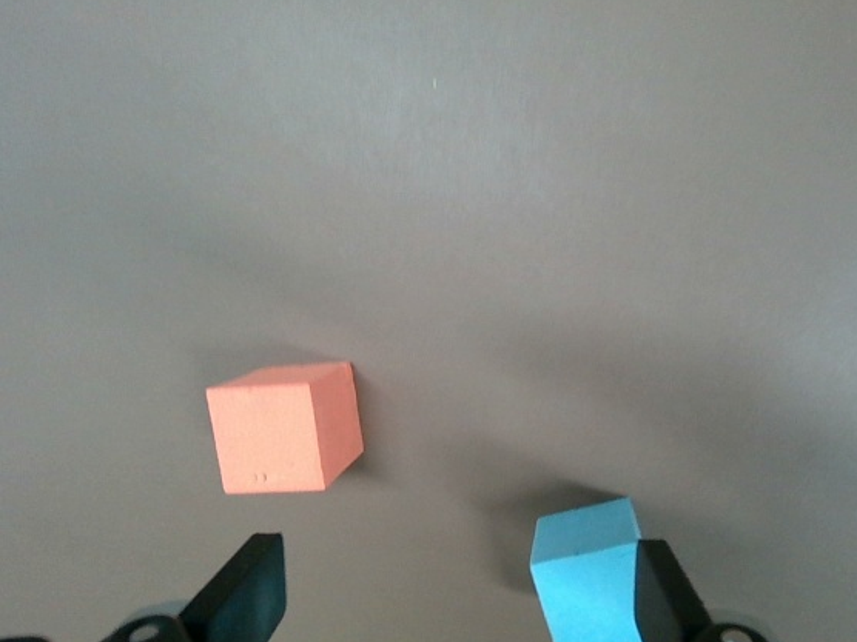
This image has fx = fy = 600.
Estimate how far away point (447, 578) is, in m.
0.390
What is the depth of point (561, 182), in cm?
33.9
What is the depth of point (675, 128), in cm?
32.8
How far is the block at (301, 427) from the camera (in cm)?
33.8
